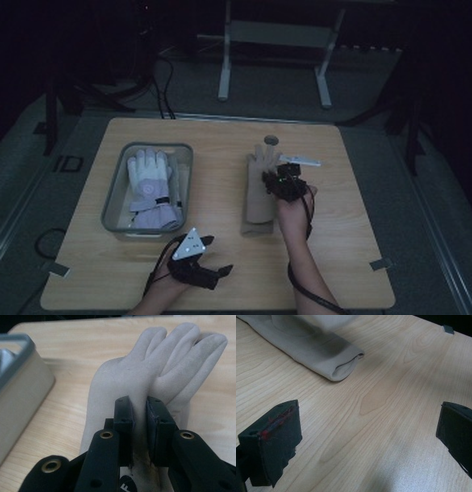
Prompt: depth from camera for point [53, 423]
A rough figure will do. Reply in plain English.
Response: In this image, the depth of point [53, 423] is roughly 10 inches.

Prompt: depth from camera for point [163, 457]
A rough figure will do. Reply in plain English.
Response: In this image, the depth of point [163, 457] is roughly 3 inches.

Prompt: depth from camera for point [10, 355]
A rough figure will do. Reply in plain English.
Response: In this image, the depth of point [10, 355] is roughly 12 inches.

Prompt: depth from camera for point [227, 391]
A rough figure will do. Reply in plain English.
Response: In this image, the depth of point [227, 391] is roughly 8 inches.

